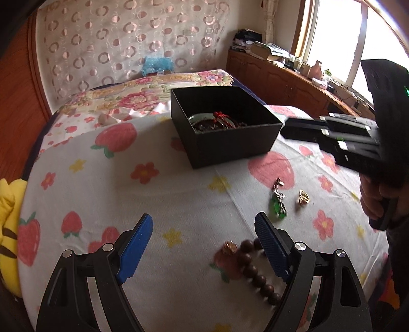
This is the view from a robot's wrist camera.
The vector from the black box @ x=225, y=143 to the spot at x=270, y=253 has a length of 0.129 metres.
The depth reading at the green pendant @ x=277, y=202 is 0.176 metres.
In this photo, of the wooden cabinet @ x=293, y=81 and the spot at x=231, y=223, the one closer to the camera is the spot at x=231, y=223.
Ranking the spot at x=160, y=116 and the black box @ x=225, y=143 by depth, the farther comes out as the spot at x=160, y=116.
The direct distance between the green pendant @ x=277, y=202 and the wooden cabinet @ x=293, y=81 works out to 1.451 metres.
